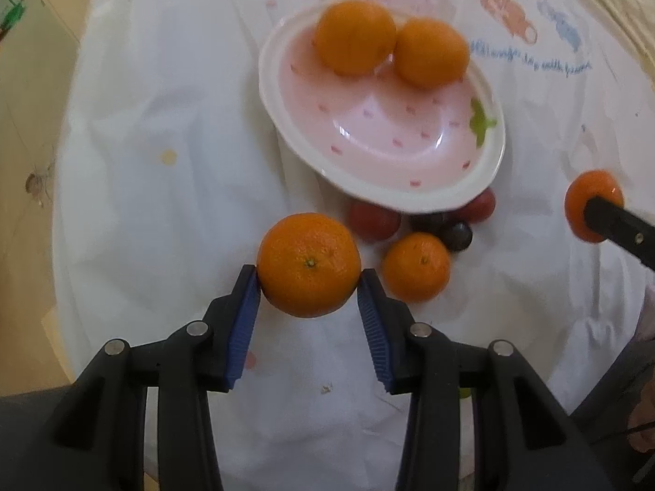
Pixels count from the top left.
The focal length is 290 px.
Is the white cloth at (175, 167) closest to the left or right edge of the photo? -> Left.
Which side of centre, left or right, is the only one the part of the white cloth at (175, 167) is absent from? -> Right.
